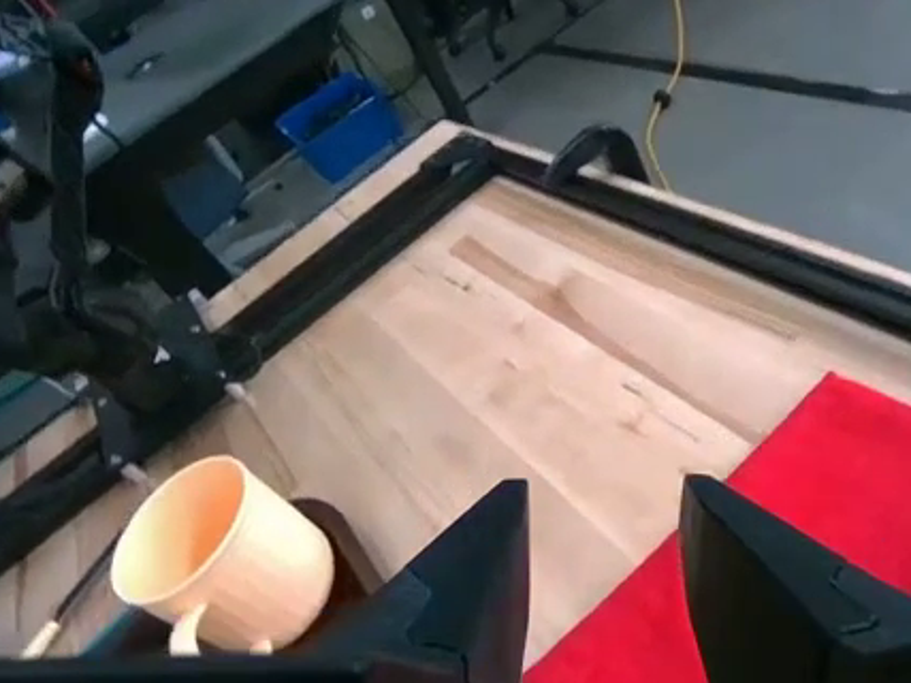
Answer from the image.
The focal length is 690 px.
Reaching the cup means the fingers travel 0.16 meters to the left, 0.14 meters down and 0.19 meters forward.
